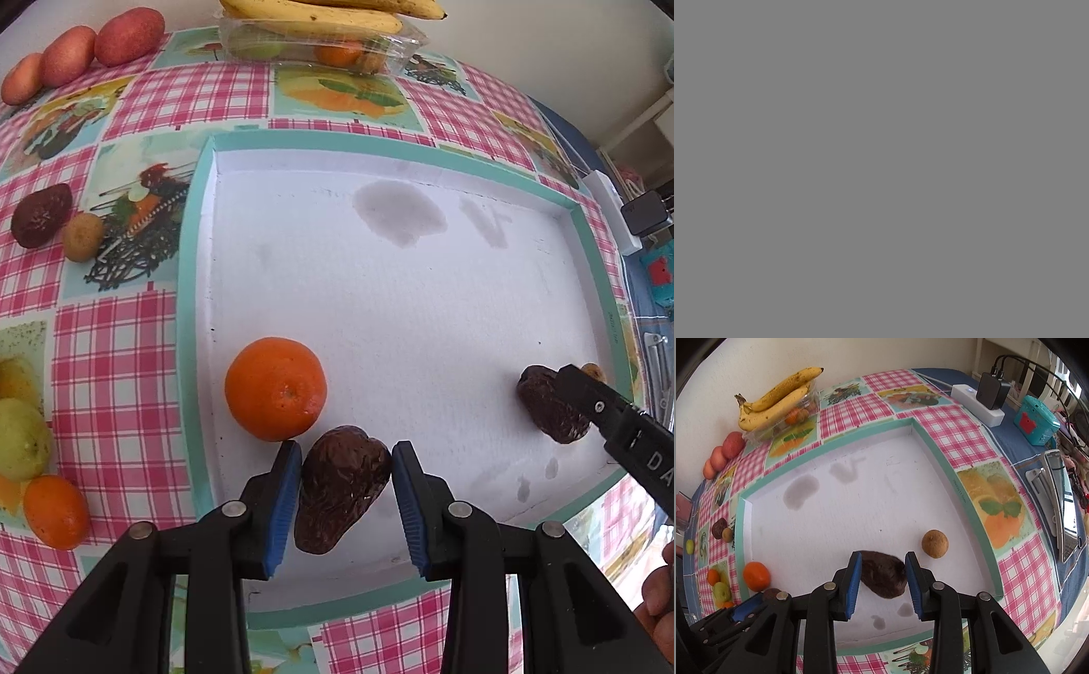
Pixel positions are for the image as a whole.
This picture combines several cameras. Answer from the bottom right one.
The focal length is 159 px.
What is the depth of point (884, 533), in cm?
16.1
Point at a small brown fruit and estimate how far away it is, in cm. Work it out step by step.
Location: (935, 544)
Edge pixels: (925, 553), (944, 534)
Span in the image = √((944 − 925)² + (553 − 534)²) = 27 px
Actual span ≈ 2.4 cm
Depth = focal length × actual span / span in the image = 159 × 2.4 / 27 = 14.1 cm
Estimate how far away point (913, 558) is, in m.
0.104
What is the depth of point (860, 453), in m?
0.199
